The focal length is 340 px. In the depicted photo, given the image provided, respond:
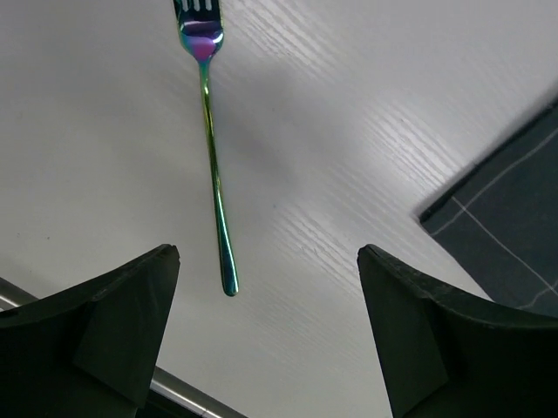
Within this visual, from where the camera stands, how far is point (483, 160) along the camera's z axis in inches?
8.18

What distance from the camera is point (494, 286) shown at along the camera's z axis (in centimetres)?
24.1

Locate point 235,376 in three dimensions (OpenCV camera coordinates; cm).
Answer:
(-3.6, 12.7, 26.5)

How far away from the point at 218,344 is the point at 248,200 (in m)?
0.116

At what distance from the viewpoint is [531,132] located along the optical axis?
0.658 ft

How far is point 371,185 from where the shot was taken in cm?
21.2

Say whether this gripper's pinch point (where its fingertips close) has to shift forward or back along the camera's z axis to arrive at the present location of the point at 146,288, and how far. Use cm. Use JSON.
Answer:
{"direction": "back", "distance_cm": 3.3}

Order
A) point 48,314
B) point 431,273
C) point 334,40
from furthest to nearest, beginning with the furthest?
1. point 431,273
2. point 334,40
3. point 48,314

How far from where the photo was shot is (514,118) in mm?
199

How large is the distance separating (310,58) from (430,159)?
0.306 feet

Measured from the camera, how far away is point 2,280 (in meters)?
0.229

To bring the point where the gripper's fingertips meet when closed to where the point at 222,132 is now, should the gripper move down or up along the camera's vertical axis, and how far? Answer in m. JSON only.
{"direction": "up", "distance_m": 0.063}

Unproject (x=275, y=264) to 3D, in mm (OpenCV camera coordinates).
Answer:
(-4, 34, 230)

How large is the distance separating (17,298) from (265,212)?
18.1cm

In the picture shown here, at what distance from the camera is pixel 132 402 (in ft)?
0.350

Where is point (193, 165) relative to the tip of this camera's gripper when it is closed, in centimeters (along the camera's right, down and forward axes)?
(-4.6, -4.5, 5.4)

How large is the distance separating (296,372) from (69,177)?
0.211 meters

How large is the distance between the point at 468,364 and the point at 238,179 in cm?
16.4

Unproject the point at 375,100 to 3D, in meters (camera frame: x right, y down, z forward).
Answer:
(0.053, -0.065, 0.193)

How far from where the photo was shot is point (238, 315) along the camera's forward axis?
9.62 inches

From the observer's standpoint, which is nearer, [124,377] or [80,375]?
[80,375]

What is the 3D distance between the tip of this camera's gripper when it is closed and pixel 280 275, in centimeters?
8.8

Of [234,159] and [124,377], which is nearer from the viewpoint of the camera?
[124,377]

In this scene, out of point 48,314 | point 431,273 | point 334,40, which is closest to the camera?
point 48,314

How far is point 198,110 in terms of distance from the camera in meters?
0.192

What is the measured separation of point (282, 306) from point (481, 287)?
0.143 meters

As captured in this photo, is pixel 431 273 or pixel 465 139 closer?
pixel 465 139
